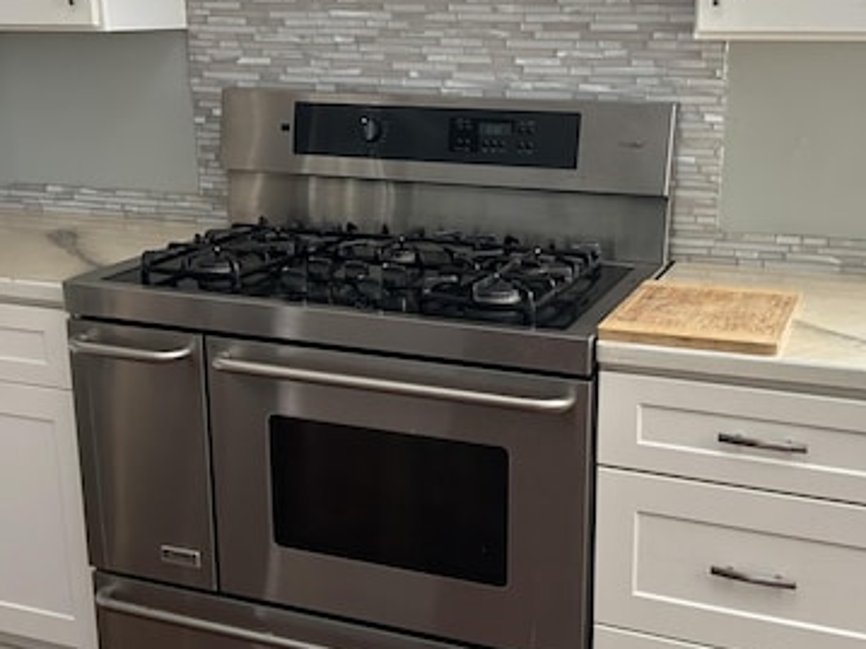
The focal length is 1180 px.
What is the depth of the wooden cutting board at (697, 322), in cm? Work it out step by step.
Edges: (610, 313), (789, 329)
True size ≈ 28.6 cm
Apparent size = sqrt((789 - 610)^2 + (329 - 313)^2) = 180 px
Distance = focal length * true size / apparent size = 1180 * 28.6 / 180 = 187.5 cm
